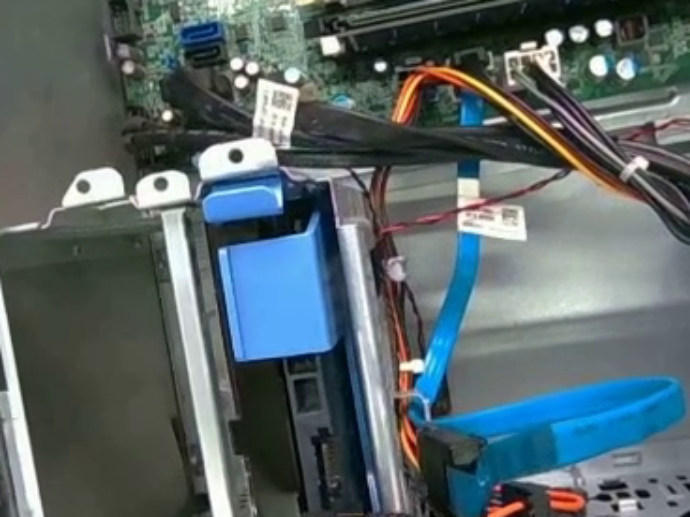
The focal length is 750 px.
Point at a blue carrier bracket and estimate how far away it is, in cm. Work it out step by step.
Pixel: (479, 450)
Edges: (422, 477), (675, 422)
Span in the image = √((675 − 422)² + (477 − 422)²) = 259 px
Real span ≈ 6.2 cm
Depth = focal length × real span ÷ span in the image = 750 × 6.2 ÷ 259 = 18.0 cm
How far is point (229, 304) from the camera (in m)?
0.163
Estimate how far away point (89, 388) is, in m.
0.243
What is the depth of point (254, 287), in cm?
16.3
